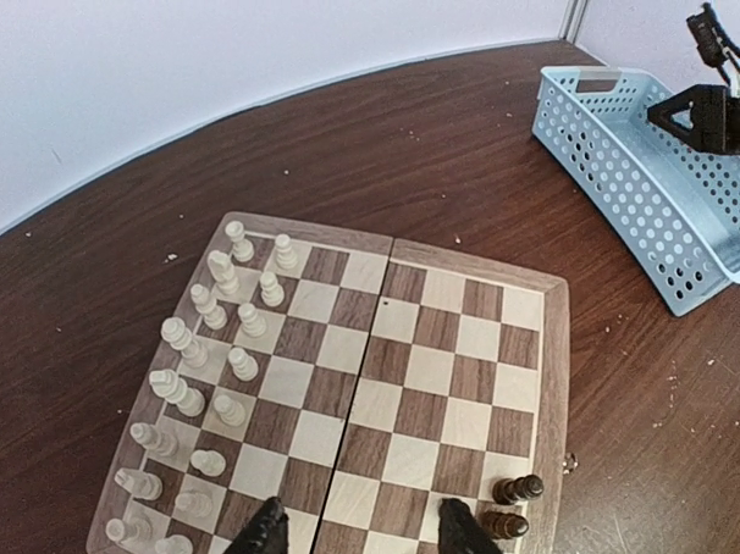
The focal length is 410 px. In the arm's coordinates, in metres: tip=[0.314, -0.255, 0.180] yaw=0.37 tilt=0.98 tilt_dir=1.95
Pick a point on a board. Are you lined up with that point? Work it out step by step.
Board: pixel (413, 360)
Where the gripper would land if lowered straight down: (366, 527)
Gap right in the image ≈ 0.030 m
Gap up in the image ≈ 0.105 m
Image right, in the arm's axes = (cos(yaw), sin(yaw)) = (cos(0.37), sin(0.37)) = (0.932, 0.362)
Image up, in the arm's axes = (-sin(yaw), cos(yaw)) = (-0.362, 0.932)
Move = gap right × image right + gap up × image up = 0.030 × (0.932, 0.362) + 0.105 × (-0.362, 0.932) = (-0.010, 0.109) m
Goal = tip + move = (0.314, -0.255) + (-0.010, 0.109) = (0.304, -0.146) m
Distance to move = √((-0.010)² + 0.109²) = 0.109 m
Lined up (within 0.02 m)? 0.109 ≥ 0.02, so no
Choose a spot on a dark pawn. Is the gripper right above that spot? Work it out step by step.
Dark pawn: pixel (529, 487)
Where the gripper would land if lowered straight down: (366, 527)
Gap right in the image ≈ 0.083 m
Gap up in the image ≈ 0.015 m
Image right, in the arm's axes = (cos(yaw), sin(yaw)) = (cos(0.37), sin(0.37)) = (0.932, 0.362)
Image up, in the arm's axes = (-sin(yaw), cos(yaw)) = (-0.362, 0.932)
Move = gap right × image right + gap up × image up = 0.083 × (0.932, 0.362) + 0.015 × (-0.362, 0.932) = (0.072, 0.044) m
Goal = tip + move = (0.314, -0.255) + (0.072, 0.044) = (0.386, -0.211) m
Distance to move = √(0.072² + 0.044²) = 0.084 m
Lined up (within 0.02 m)? 0.084 ≥ 0.02, so no
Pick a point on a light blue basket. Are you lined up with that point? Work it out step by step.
Light blue basket: pixel (668, 198)
Where the gripper would land if lowered straight down: (366, 527)
Gap right in the image ≈ 0.251 m
Gap up in the image ≈ 0.215 m
Image right, in the arm's axes = (cos(yaw), sin(yaw)) = (cos(0.37), sin(0.37)) = (0.932, 0.362)
Image up, in the arm's axes = (-sin(yaw), cos(yaw)) = (-0.362, 0.932)
Move = gap right × image right + gap up × image up = 0.251 × (0.932, 0.362) + 0.215 × (-0.362, 0.932) = (0.156, 0.291) m
Goal = tip + move = (0.314, -0.255) + (0.156, 0.291) = (0.470, 0.036) m
Distance to move = √(0.156² + 0.291²) = 0.330 m
Lined up (within 0.02 m)? 0.330 ≥ 0.02, so no
